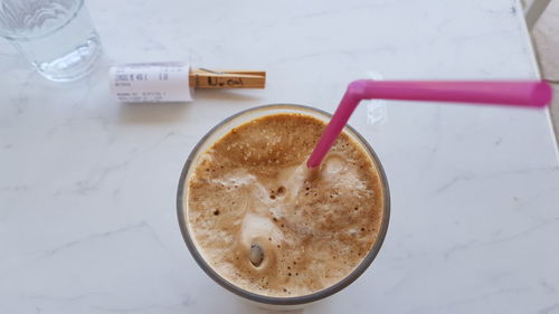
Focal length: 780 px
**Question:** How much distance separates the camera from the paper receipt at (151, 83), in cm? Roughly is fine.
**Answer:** About 39 cm.

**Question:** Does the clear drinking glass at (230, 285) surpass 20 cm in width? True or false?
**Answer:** False.

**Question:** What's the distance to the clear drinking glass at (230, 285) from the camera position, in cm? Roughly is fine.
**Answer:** About 31 cm.

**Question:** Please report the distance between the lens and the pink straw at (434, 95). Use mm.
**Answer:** About 251 mm.

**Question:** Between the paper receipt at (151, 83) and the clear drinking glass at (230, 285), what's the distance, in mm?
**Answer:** About 128 mm.

